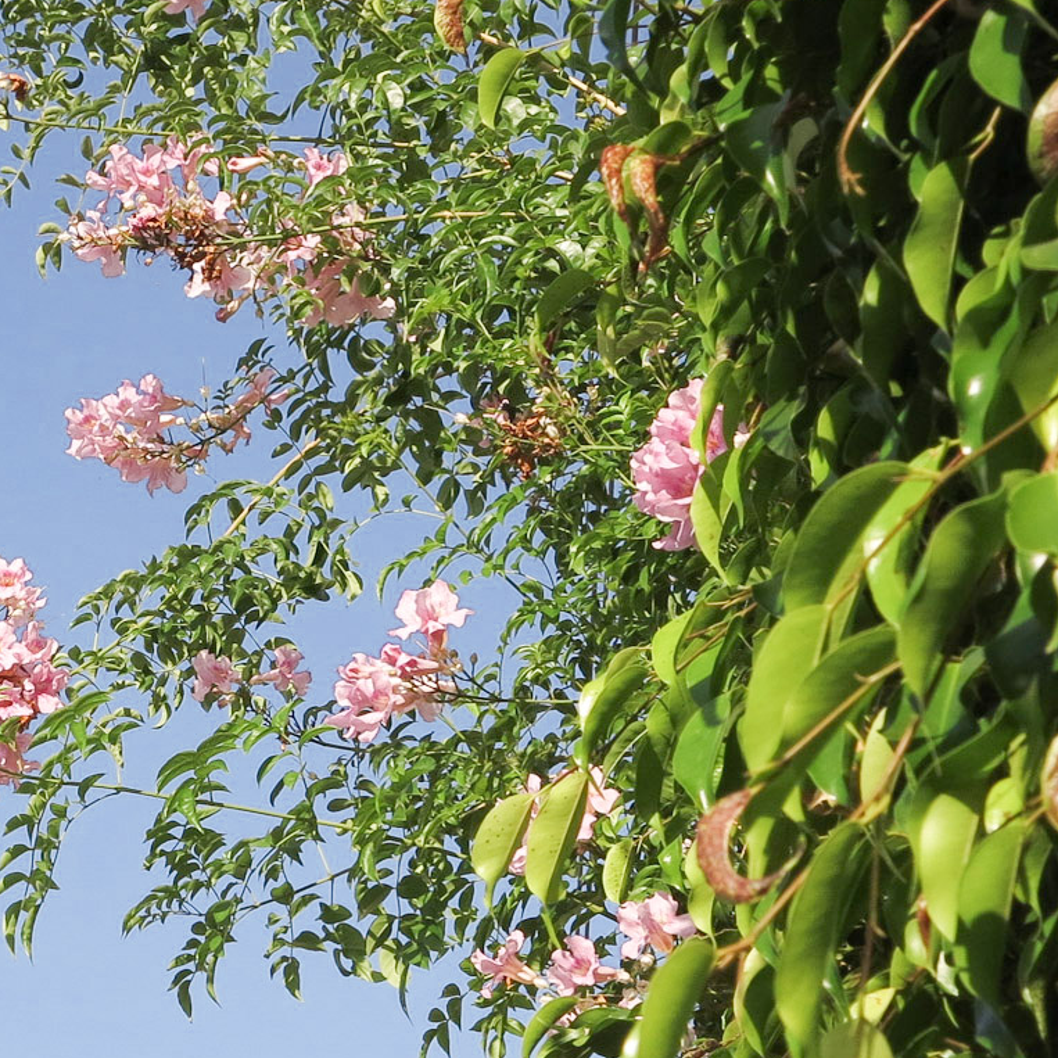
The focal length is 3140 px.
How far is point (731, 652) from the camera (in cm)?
125.8
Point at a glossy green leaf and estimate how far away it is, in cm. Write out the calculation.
Position in the image: (949, 585)
Edge pixels: (906, 682), (996, 492)
Size in the image = √((996 − 906)² + (682 − 492)²) = 210 px
Actual size ≈ 6.7 cm
Distance = focal length × actual size ÷ size in the image = 3140 × 6.7 ÷ 210 = 100.2 cm
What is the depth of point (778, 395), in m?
1.249
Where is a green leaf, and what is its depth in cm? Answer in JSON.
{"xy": [817, 935], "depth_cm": 101.7}
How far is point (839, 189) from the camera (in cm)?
118.7
